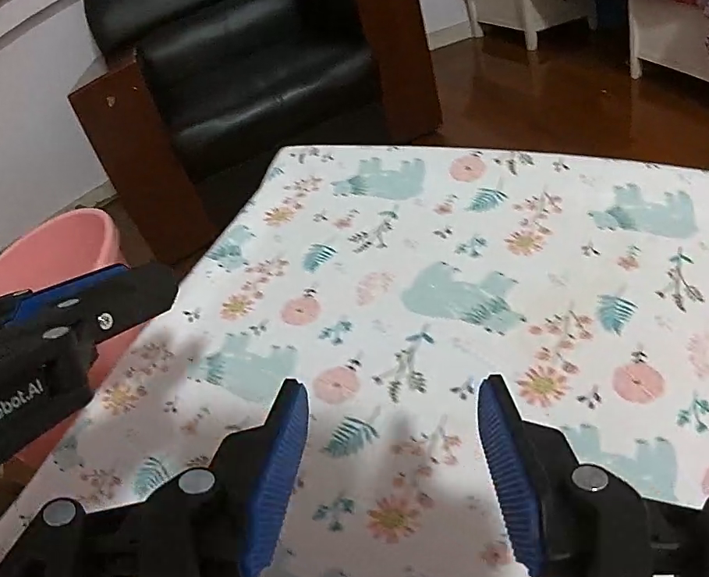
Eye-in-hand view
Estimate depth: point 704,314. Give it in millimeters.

186 millimeters, roughly.

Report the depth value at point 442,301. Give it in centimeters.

It's 24.5 centimeters away.

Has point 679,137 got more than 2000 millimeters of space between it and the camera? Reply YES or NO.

NO.

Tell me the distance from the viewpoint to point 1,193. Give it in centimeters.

The depth is 149.3 centimeters.

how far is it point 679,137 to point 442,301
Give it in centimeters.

I'd say 125.1 centimeters.

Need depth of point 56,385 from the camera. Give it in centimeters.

I'd say 8.9 centimeters.

